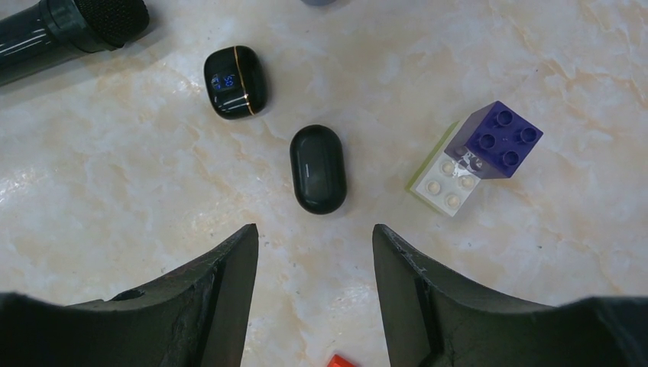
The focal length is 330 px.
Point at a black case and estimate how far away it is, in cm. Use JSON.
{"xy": [317, 168], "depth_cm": 24.0}
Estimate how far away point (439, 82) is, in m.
0.261
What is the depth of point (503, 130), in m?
0.184
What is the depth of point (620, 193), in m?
0.257
